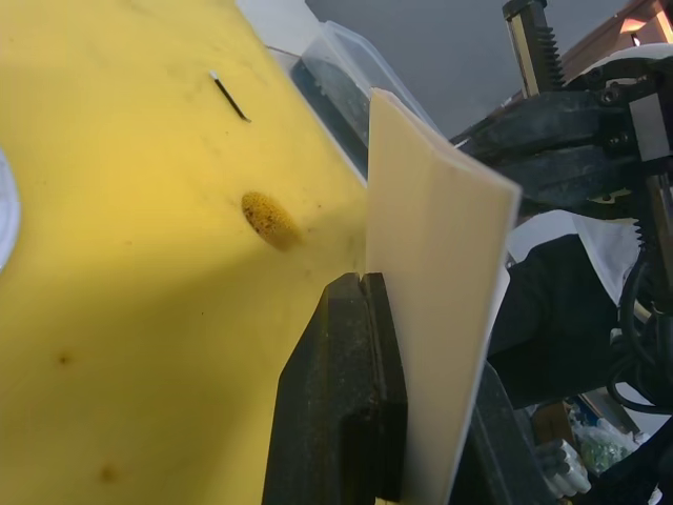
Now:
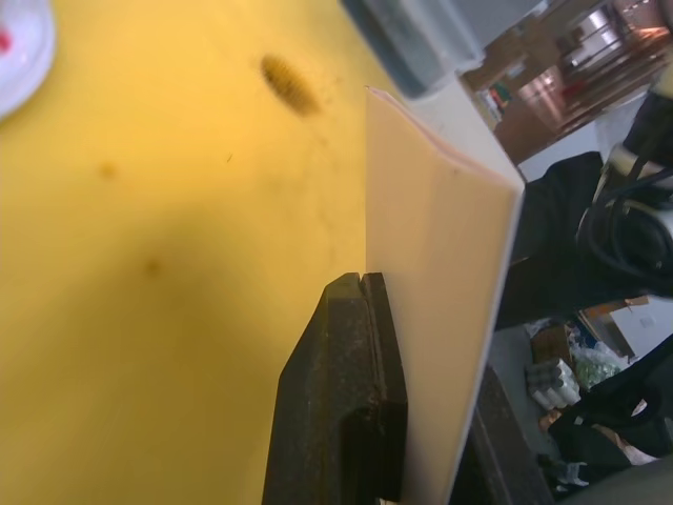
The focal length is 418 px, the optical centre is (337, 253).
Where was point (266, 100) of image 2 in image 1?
[246, 239]
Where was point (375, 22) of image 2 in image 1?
[355, 136]
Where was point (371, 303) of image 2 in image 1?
on the gripper
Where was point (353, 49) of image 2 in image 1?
[334, 168]
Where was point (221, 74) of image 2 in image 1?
[201, 219]
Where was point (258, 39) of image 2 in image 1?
[239, 175]
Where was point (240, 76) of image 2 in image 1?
[220, 218]
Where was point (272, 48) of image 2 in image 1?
[254, 182]
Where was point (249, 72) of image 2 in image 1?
[230, 211]
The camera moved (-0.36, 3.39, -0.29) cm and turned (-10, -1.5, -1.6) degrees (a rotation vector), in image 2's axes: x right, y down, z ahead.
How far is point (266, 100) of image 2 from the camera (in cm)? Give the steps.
Same point in image 1: (246, 239)
Lens distortion: small
With the camera's turn undone = (246, 239) rotated by (10, 1.5, 1.6) degrees = (257, 163)
Disparity in y = 163 - 100 = 63 px
Pixels from centre = 163 - 253 = -90 px
Depth = (focal length × move down - pixels from centre × move ahead) / disparity = (418 × 3.39 - (-90) × (-0.29)) / 63 = (1417.02 - 26.1) / 63 = 1390.92 / 63 = 22.1 cm
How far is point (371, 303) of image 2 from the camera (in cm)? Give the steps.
Same point in image 1: it moves with the camera, so can't triangulate
Depth by eye ≈ 7.2 cm
